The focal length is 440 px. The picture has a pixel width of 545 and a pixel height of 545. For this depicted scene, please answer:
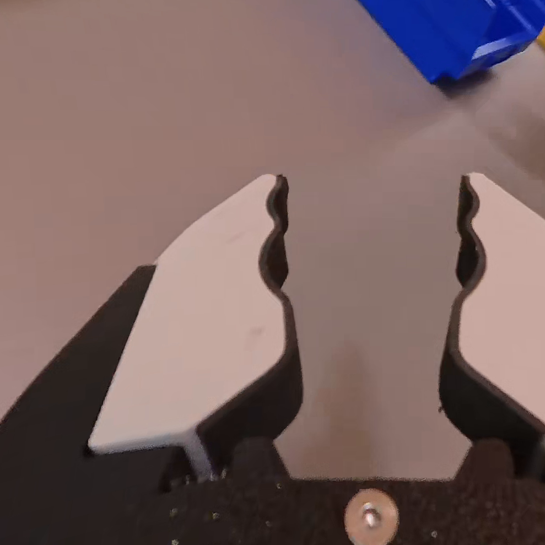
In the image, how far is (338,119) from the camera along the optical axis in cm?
34.7

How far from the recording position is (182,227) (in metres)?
0.266

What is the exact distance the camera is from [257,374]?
73mm

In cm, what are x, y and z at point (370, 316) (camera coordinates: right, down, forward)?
(6.5, 2.7, 28.1)

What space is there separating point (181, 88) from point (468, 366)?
28.9 cm

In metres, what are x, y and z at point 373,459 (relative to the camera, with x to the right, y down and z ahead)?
(0.057, 0.099, 0.246)

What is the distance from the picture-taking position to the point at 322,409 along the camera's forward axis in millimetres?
249

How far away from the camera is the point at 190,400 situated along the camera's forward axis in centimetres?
7.2

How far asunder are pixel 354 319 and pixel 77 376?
0.214 metres

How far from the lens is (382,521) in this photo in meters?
0.054

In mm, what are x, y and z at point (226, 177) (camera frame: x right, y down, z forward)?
(-25, -61, 288)

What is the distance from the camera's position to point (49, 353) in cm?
22.3

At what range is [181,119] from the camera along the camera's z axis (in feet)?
0.967

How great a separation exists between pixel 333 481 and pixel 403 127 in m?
0.372

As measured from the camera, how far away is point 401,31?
1.351ft
